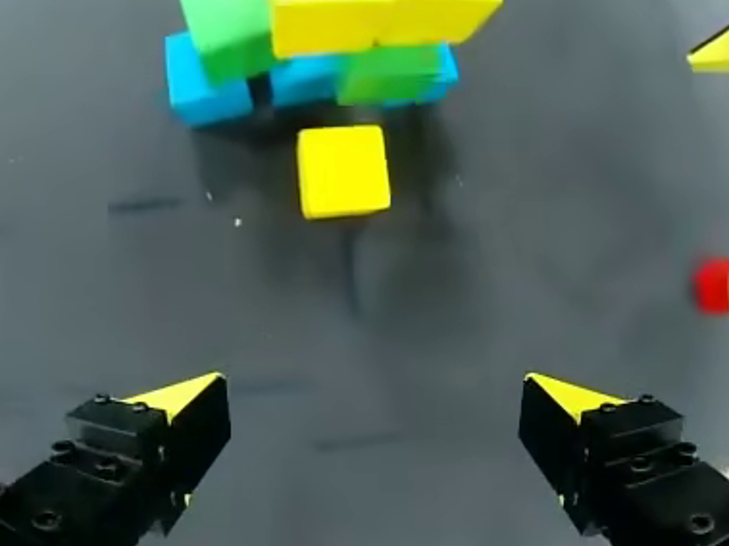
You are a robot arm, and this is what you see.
(1) How much is the width of the yellow cube at (341, 160), in cm? Roughly is fine. Answer in a sentence.
Solution: In reality, the yellow cube at (341, 160) is 3 centimeters wide.
(2) distance the red cube at (720, 279) and the yellow cube at (341, 160)
Give it in cm. Roughly is fine. Answer in a sentence.
Solution: The vector from the red cube at (720, 279) to the yellow cube at (341, 160) has a length of 26 centimeters.
(3) Which is farther out, the yellow cube at (341, 160) or the red cube at (720, 279)? Answer in a sentence.
Solution: Measured from the camera, the farther of the yellow cube at (341, 160) and the red cube at (720, 279) is the red cube.
